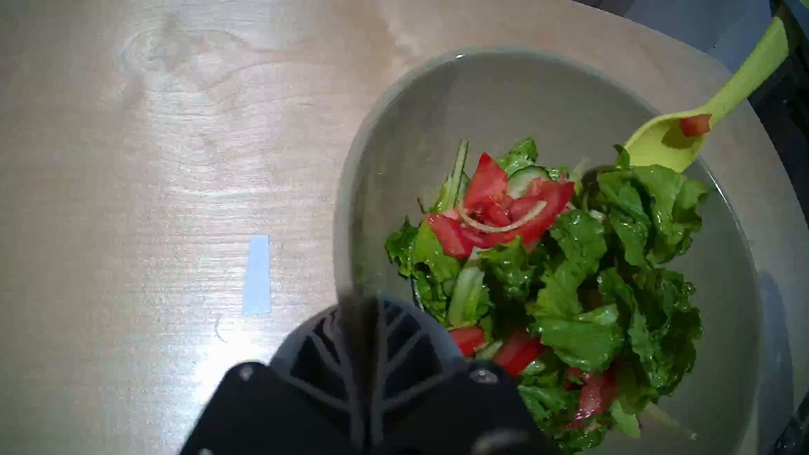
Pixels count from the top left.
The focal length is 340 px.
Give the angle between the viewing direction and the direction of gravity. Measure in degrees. 29 degrees
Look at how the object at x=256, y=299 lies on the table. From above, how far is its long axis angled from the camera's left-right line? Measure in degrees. 81 degrees
